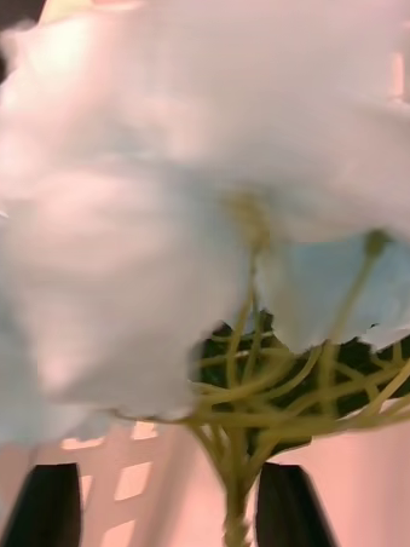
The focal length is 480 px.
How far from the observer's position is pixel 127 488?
0.673 feet

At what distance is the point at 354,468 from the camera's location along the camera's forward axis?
19.6 centimetres

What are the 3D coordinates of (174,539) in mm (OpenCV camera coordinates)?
(-14, 119, 219)

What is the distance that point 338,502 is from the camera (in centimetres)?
19.6

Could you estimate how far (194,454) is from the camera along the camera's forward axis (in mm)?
223

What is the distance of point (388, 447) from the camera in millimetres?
193

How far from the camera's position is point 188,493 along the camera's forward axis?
221mm

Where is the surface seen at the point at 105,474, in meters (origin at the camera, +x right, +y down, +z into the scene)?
(-0.040, 0.080, 0.191)

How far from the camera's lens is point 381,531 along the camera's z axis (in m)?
0.189

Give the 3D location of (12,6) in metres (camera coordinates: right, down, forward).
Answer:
(-0.745, -1.038, 1.719)

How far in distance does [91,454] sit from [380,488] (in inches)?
4.39

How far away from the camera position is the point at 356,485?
19.5 centimetres

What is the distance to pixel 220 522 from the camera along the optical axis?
0.212 m
